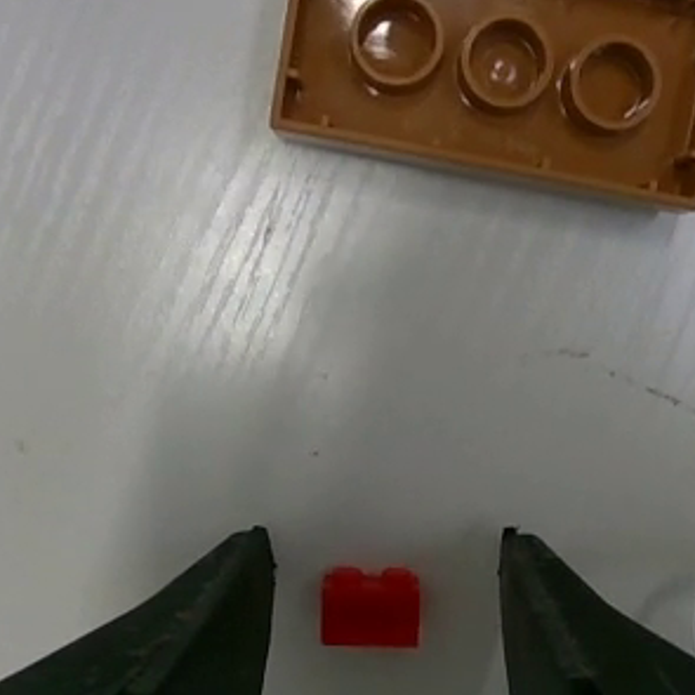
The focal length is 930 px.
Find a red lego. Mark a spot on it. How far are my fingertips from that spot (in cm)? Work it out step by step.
Where the fingertips would meet: pixel (381, 552), depth ≈ 14.9 cm
Red lego: pixel (371, 611), depth ≈ 14.9 cm
Ahead = object depth - fingertip depth = 14.9 - 14.9 = 0.0 cm
Right of the fingertips ≈ -0.2 cm
Down from the fingertips ≈ 1.0 cm
Straight-line distance = √(ahead² + right² + down²) = √(0.0² + (-0.2)² + 1.0²) = 1.0 cm
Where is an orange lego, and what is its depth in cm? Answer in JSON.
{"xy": [448, 45], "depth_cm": 13.3}
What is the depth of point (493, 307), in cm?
14.6
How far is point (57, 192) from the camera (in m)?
0.140
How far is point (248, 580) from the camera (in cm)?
13.3
